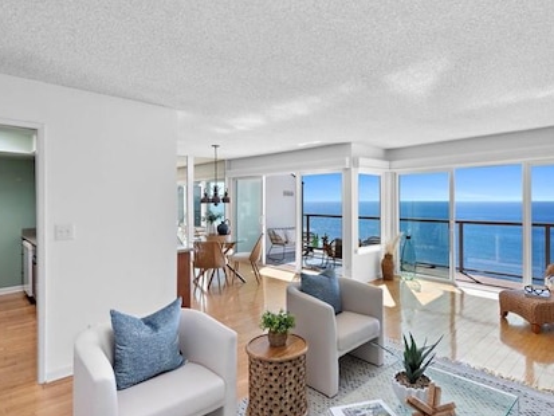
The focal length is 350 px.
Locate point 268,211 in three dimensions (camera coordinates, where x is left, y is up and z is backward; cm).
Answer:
(15, -6, -794)

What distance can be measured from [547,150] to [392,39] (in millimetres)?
3683

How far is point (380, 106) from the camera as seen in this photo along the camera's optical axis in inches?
137

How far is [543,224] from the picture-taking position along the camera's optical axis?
15.2 feet

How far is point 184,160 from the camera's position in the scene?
812 cm

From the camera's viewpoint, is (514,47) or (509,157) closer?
(514,47)

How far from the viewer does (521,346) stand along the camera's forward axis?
320cm

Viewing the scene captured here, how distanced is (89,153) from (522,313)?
15.2 ft

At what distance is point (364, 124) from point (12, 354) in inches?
169

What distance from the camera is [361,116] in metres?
3.88

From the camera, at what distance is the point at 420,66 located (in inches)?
95.1

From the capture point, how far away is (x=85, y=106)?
3.18 m

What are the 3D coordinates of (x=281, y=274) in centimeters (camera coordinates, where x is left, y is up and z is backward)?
(-10, -125, -669)

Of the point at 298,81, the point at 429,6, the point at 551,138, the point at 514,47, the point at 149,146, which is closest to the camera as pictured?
the point at 429,6

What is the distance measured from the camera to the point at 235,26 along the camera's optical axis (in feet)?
6.40

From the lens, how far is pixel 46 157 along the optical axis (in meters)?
2.98

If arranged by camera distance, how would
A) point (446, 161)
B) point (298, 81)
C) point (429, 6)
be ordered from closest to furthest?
point (429, 6) < point (298, 81) < point (446, 161)

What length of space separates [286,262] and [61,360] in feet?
17.1

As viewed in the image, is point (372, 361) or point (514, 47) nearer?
point (514, 47)

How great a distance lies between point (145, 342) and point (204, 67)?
1861 millimetres

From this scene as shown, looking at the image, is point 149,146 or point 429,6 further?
point 149,146

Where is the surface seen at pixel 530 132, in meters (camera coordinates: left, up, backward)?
(-3.45, 1.03, -4.49)

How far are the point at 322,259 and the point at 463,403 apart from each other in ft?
18.2
